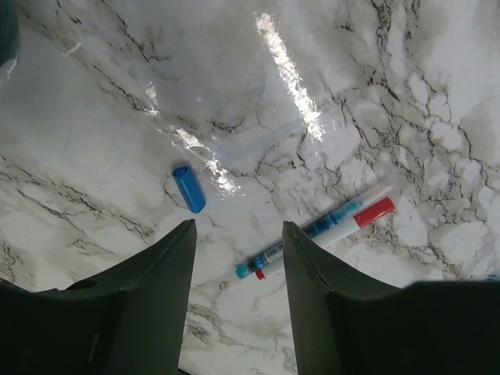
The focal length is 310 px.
Query: How much more forward travel do the fingers need to be level with the blue cap? No need to be exact.
Result: Approx. 43 mm.
Query: What's the depth to the marble? No need to be exact.
Result: Approx. 160 mm.
Query: Tell me whether the marble is left or right of the end effector.
Result: Left.
Query: Relative to the TCP, is the blue cap off to the right?
Result: Nope.
